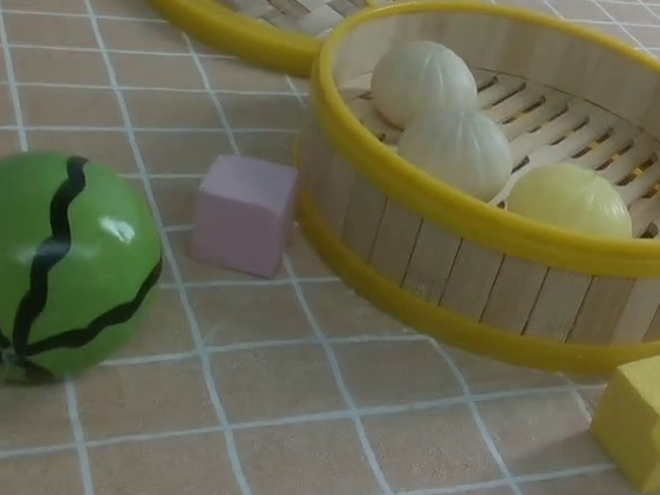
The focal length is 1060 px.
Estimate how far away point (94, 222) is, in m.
0.338
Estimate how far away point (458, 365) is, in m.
0.424
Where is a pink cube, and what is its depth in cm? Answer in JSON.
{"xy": [243, 201], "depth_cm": 42.1}
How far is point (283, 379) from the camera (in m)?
0.394
